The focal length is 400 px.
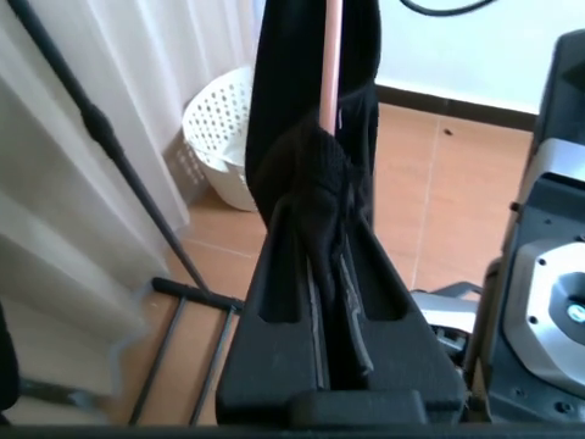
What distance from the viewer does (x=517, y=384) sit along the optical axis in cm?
34.7

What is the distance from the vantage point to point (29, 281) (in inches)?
28.88

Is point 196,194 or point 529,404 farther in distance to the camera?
point 196,194

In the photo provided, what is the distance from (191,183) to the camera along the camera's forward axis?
136.2 centimetres

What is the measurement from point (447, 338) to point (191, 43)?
3.393 feet

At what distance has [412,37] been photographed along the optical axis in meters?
1.38

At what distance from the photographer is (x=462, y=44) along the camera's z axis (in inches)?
52.81

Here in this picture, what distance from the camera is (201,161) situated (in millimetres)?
1204

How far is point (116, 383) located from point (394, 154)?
1.23 m

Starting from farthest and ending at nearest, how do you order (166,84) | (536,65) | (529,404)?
(536,65)
(166,84)
(529,404)

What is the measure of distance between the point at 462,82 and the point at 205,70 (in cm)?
93.9

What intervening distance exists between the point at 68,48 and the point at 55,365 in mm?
670

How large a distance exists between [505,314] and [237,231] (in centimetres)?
109.5

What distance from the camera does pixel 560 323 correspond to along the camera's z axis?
361 mm

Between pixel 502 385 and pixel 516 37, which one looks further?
pixel 516 37

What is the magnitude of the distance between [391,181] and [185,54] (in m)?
0.83

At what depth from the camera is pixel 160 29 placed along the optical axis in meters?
0.91

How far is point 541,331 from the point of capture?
0.35 m

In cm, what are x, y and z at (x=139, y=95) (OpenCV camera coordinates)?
(-36.5, -29.5, 93.2)

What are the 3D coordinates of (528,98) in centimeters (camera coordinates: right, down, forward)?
(85.4, -44.1, 143.7)

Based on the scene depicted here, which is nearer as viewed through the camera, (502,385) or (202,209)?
(502,385)

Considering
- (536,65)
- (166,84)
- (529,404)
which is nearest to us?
(529,404)

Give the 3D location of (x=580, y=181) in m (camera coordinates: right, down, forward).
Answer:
(0.300, -0.040, 0.413)
